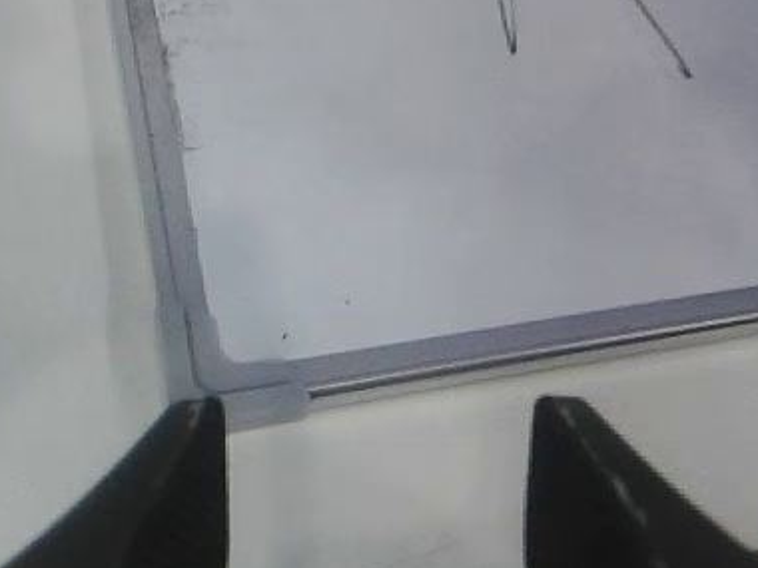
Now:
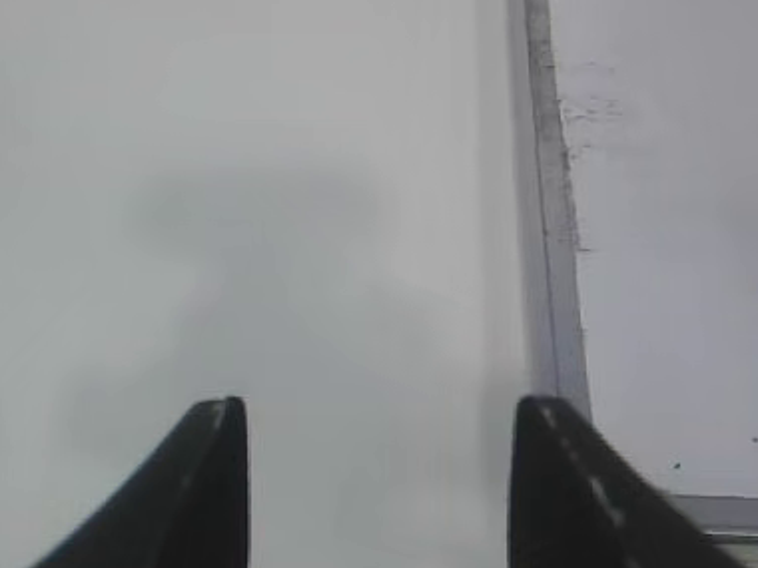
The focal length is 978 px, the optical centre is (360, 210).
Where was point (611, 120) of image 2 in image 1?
[206, 12]
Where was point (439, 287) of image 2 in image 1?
[49, 205]
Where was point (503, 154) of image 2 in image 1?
[102, 57]
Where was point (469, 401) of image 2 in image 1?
[90, 314]
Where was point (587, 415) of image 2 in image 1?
[203, 308]
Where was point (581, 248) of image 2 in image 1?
[187, 147]
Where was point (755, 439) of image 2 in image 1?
[348, 303]
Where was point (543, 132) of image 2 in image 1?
[141, 30]
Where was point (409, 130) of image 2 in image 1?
out of view
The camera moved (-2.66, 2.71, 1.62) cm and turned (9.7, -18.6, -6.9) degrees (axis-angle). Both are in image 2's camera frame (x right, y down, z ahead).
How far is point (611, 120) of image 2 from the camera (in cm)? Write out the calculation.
In image 1: (206, 12)
Lens distortion: small
Without the rotation = (206, 12) rotated by (-9.7, 18.6, 6.9) degrees = (541, 183)
Parallax in x = 541 − 611 = -70 px
Pixels from centre = 541 − 360 = 181 px
Depth = (focal length × move right − pixels from centre × move ahead) ÷ parallax = (978 × (-2.66) − 181 × 1.62) ÷ (-70) = (-2601.48 − 293.22) ÷ (-70) = -2894.7 ÷ (-70) = 41.4 cm
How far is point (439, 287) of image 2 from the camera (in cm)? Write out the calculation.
In image 1: (49, 205)
Lens distortion: small
Without the rotation = (49, 205) rotated by (-9.7, 18.6, 6.9) degrees = (368, 352)
Parallax in x = 368 − 439 = -71 px
Pixels from centre = 368 − 360 = 8 px
Depth = (focal length × move right − pixels from centre × move ahead) ÷ parallax = (978 × (-2.66) − 8 × 1.62) ÷ (-71) = (-2601.48 − 12.96) ÷ (-71) = -2614.44 ÷ (-71) = 36.8 cm
